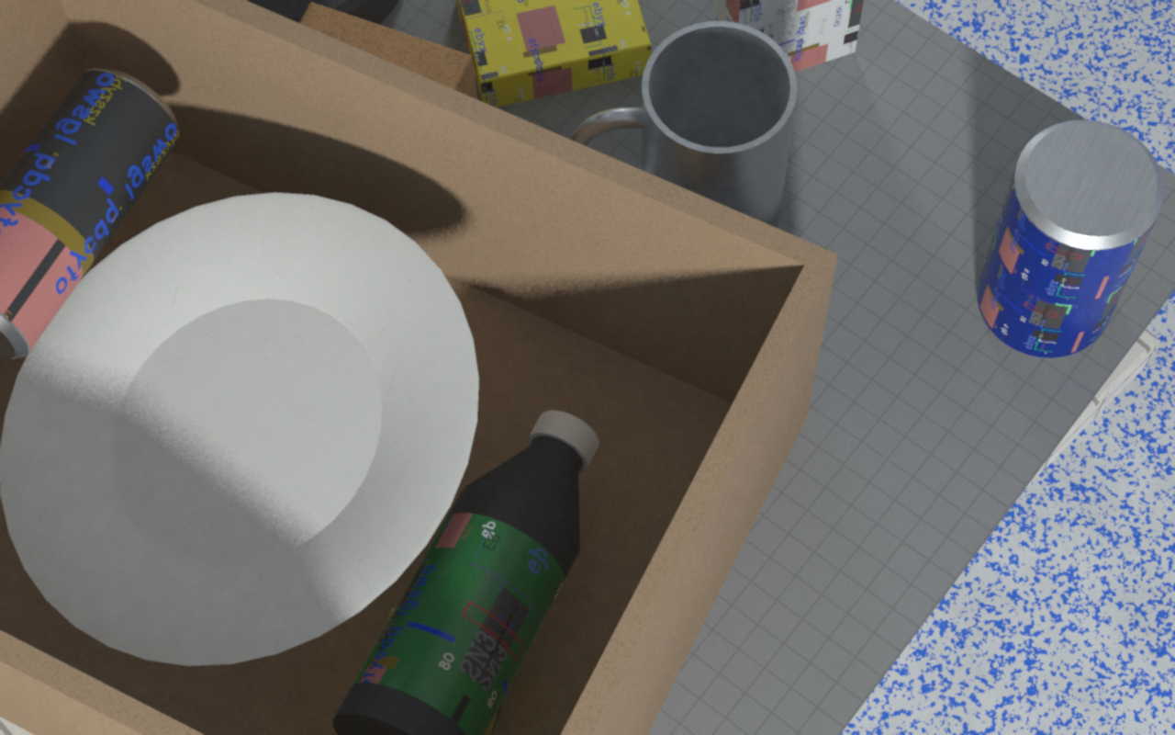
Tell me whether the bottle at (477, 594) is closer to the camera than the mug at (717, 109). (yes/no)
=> Yes
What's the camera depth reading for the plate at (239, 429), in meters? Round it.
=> 0.92 m
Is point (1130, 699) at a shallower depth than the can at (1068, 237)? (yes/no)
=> No
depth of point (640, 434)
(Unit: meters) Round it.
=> 1.02 m
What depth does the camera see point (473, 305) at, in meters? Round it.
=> 1.05 m
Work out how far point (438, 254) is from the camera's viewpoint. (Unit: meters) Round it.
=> 1.04 m
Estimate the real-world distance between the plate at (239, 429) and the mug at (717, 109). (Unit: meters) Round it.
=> 0.30 m
